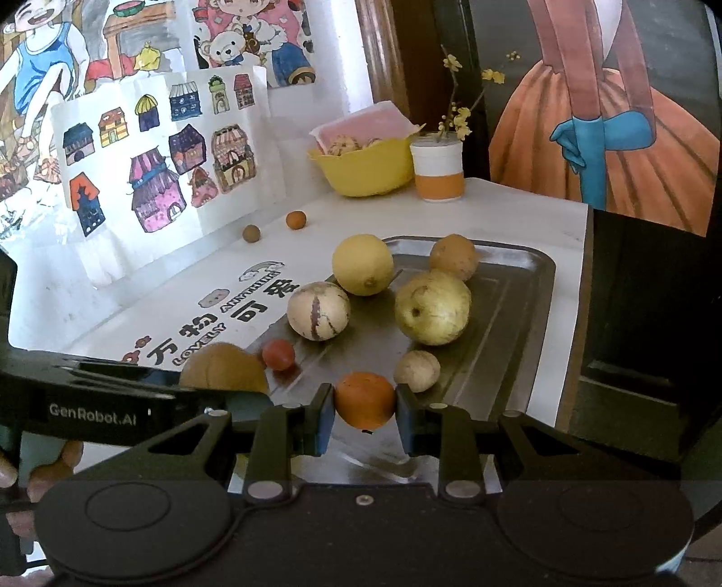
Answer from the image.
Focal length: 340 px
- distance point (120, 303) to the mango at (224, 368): 0.339 m
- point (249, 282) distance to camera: 0.382 m
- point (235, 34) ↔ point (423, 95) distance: 0.405 m
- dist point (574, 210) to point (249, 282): 0.470 m
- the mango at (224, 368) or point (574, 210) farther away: Point (574, 210)
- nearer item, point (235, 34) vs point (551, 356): Point (551, 356)
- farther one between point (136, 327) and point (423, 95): Point (423, 95)
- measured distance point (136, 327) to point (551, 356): 0.427 m
